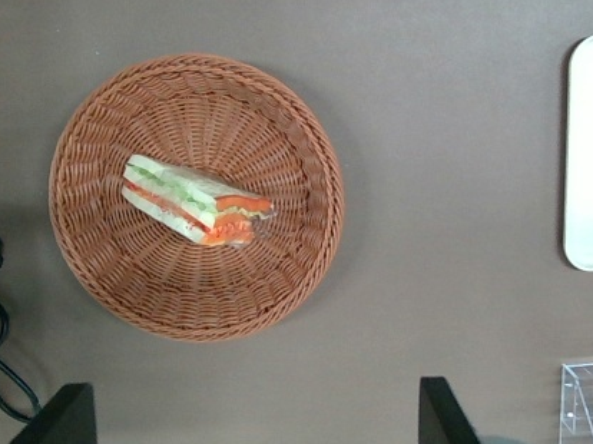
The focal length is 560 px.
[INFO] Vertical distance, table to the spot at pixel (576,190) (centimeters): 0
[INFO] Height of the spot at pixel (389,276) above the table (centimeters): 0
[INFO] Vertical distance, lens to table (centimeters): 61
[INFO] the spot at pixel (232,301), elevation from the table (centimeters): 3
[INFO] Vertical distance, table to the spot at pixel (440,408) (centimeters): 49
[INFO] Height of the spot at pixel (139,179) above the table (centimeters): 3
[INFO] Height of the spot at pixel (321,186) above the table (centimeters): 4
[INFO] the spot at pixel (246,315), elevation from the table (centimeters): 4
